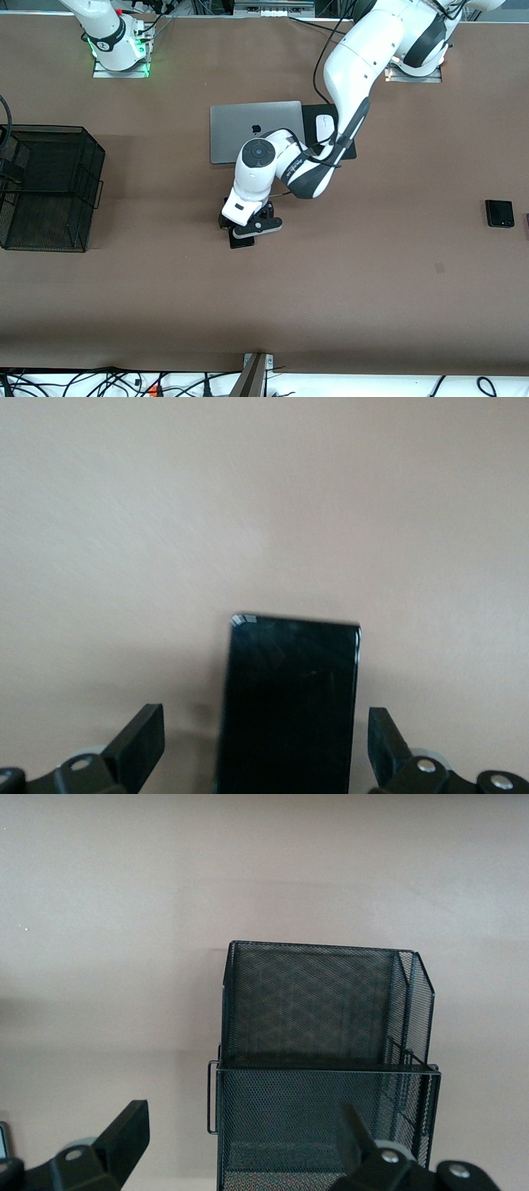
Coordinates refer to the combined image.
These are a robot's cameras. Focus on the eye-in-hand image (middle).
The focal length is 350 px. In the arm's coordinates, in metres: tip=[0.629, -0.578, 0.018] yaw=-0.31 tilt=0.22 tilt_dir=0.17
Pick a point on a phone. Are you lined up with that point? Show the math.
Phone: at (292, 705)
Where the gripper would land: (267, 714)
Error right in the image ≈ 0.011 m
Error up in the image ≈ 0.007 m
Image right, in the arm's axes = (cos(yaw), sin(yaw)) = (cos(-0.31), sin(-0.31)) = (0.952, -0.305)
Image up, in the arm's axes = (-sin(yaw), cos(yaw)) = (0.305, 0.952)
Move = error right · image right + error up · image up = 0.011 · (0.952, -0.305) + 0.007 · (0.305, 0.952) = (0.013, 0.003) m
Target = tip + move = (0.629, -0.578) + (0.013, 0.003) = (0.642, -0.575) m
Distance to move = √(0.013² + 0.003²) = 0.013 m
Lined up (within 0.02 m)? 0.013 < 0.02, so yes
